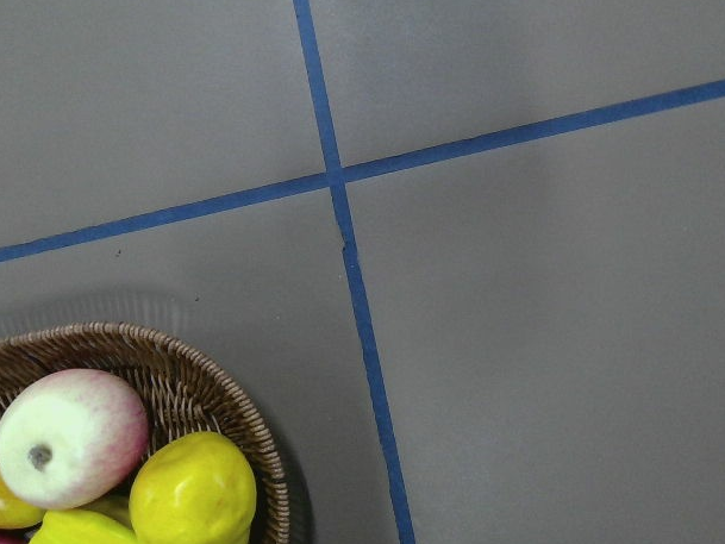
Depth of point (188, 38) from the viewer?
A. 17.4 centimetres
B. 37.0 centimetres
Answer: B.
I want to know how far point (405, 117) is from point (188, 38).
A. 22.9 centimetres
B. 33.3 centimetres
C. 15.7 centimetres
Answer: C.
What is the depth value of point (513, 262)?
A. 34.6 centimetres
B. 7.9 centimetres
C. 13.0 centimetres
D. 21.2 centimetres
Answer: A.
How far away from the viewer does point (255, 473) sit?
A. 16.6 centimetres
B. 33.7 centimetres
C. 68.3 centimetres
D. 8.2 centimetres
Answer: B.
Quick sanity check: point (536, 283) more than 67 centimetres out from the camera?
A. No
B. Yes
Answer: A.
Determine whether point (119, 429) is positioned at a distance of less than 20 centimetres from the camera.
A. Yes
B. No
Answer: B.
